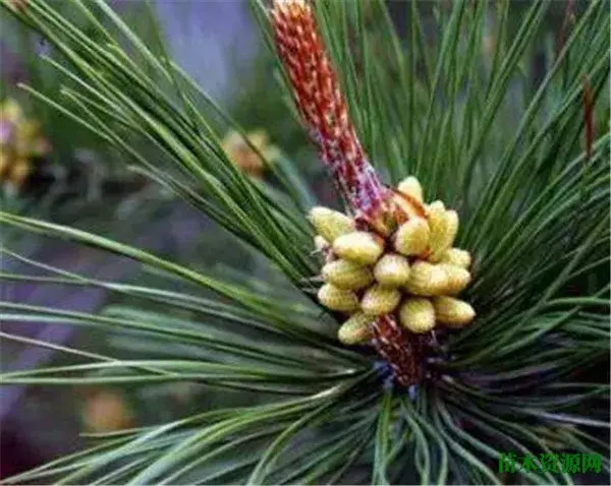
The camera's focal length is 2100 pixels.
Would you mind estimating how wide the male pine cone at (395, 267) is? [cm]
Answer:
Around 4.3 centimetres, I'd say.
Would you mind estimating how wide the yellow pollen cone at (443, 234) is? [cm]
Answer:
Around 0.8 centimetres, I'd say.
How far from the camera would you say the yellow pollen cone at (443, 234) is? [cm]
Answer:
The yellow pollen cone at (443, 234) sits about 63.2 centimetres away.
